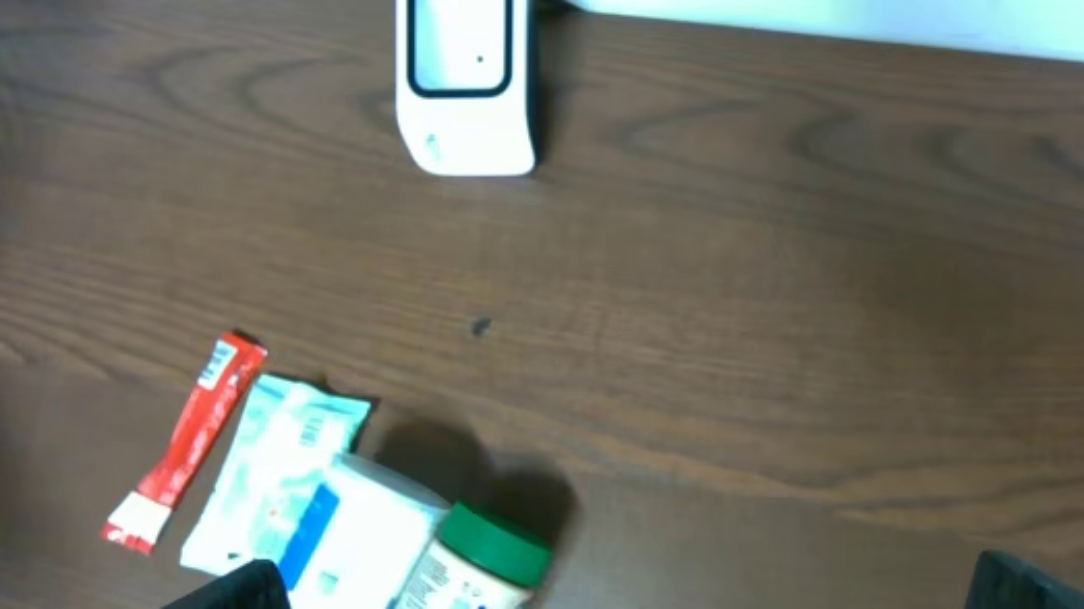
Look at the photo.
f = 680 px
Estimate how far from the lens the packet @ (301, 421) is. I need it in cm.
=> I'd estimate 44.3 cm.
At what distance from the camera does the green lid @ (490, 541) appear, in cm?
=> 37.6 cm.
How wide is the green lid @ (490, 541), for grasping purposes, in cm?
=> I'd put it at 2.7 cm.
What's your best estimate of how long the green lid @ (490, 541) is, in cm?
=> around 6.6 cm
